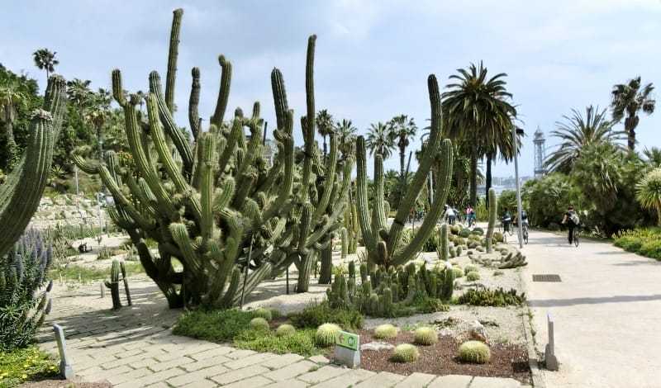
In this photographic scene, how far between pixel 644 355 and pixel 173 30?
370 inches

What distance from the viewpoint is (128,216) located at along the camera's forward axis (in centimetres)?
927

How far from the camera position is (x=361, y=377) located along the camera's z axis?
5.12m

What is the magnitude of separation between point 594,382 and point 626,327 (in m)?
2.54

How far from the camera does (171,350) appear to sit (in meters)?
6.42

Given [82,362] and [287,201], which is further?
[287,201]

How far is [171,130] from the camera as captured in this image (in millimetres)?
8750

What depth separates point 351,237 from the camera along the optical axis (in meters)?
17.4

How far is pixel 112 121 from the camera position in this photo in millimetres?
48219

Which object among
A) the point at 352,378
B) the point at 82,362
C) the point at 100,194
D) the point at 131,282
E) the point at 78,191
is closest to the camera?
the point at 352,378

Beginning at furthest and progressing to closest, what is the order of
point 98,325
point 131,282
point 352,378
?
point 131,282 > point 98,325 > point 352,378

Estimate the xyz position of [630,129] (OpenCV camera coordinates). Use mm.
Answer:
(25273, -5473, 38375)

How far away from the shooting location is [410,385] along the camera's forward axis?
4.83 metres

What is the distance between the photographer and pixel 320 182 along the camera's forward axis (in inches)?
432

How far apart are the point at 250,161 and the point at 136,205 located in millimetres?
3857

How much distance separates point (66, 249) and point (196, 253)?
53.2ft

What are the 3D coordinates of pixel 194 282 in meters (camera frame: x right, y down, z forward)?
(-2.59, 1.69, 8.67)

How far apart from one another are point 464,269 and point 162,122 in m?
8.71

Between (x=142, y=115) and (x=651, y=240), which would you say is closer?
(x=142, y=115)

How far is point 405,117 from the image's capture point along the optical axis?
5669cm

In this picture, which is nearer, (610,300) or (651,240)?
(610,300)

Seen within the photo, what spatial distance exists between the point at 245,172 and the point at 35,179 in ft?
14.2

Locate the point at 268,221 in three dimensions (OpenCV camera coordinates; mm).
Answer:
(-1257, 558, 9164)
